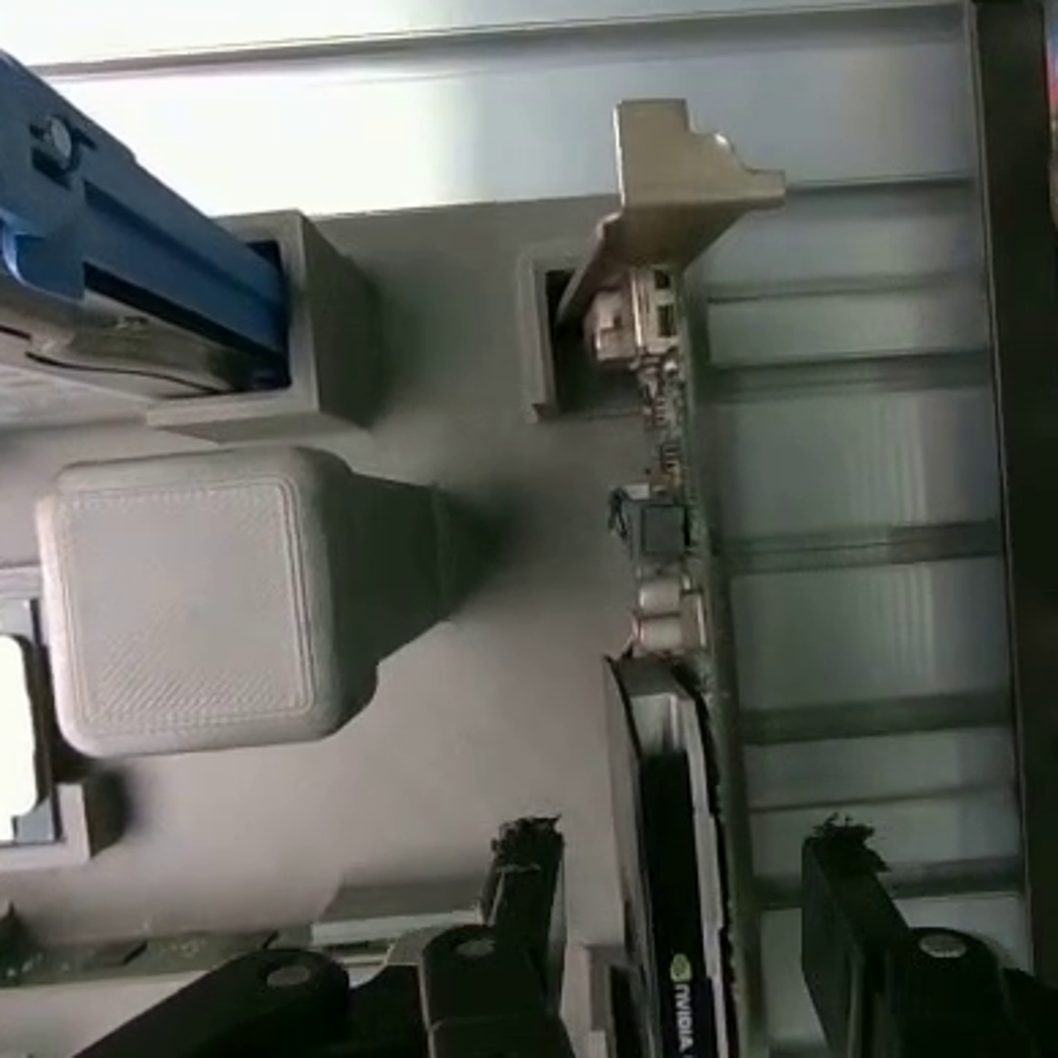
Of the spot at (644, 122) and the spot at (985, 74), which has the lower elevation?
spot at (985, 74)
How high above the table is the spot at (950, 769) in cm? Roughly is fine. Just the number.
0
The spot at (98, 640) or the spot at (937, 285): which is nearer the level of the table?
spot at (937, 285)
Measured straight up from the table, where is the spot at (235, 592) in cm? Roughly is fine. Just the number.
14
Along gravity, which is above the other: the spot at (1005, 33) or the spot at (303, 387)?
spot at (303, 387)
